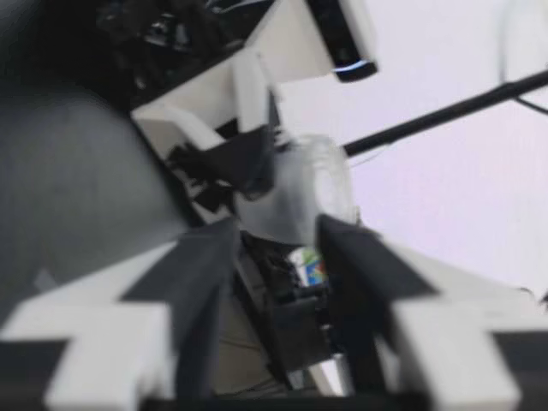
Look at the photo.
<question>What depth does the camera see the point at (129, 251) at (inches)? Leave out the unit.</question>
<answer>18.9</answer>
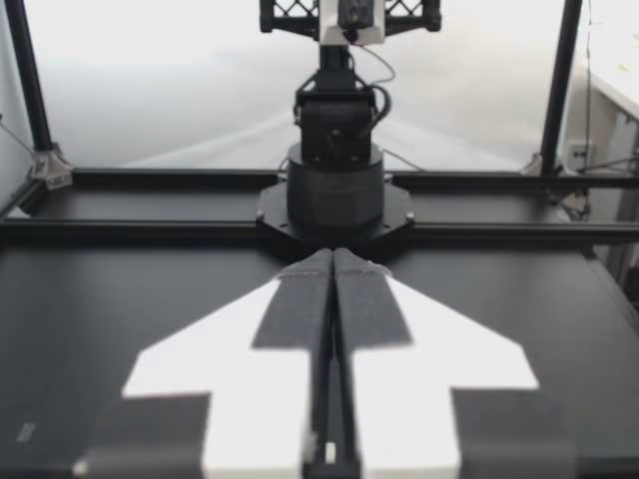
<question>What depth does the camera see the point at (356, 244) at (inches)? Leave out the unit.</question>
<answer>26.1</answer>
